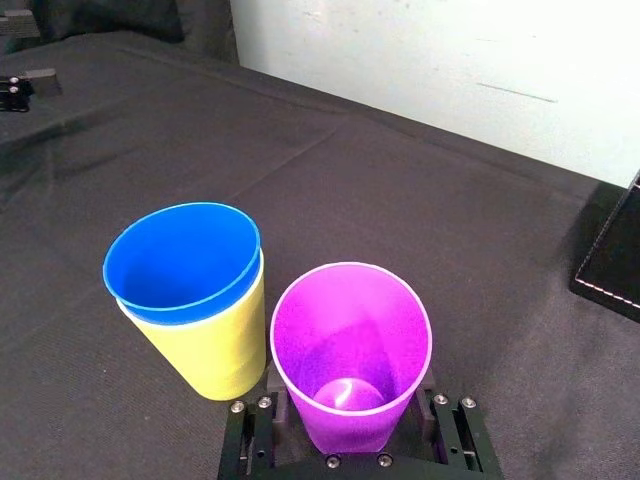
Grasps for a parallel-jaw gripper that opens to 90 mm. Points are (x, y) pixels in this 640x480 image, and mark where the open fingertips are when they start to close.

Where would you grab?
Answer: [[103, 331], [285, 261]]

